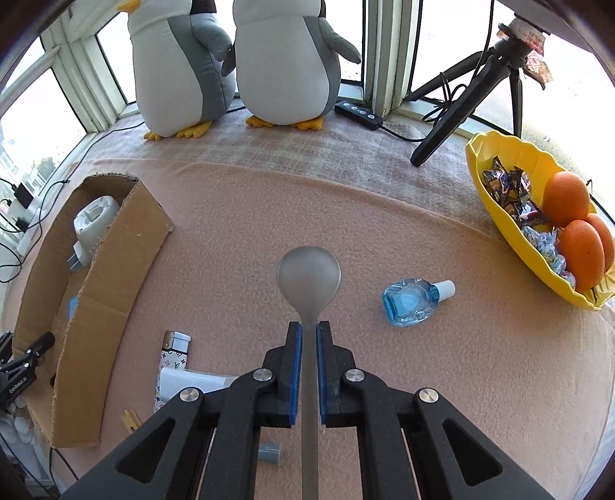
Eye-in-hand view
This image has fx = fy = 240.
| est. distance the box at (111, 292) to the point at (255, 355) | 127 mm. |
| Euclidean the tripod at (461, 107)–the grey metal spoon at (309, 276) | 215 mm. |
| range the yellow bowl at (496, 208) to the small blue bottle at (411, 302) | 103 mm. |
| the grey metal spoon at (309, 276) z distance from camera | 131 mm. |
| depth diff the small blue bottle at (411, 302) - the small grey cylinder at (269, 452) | 34 mm. |
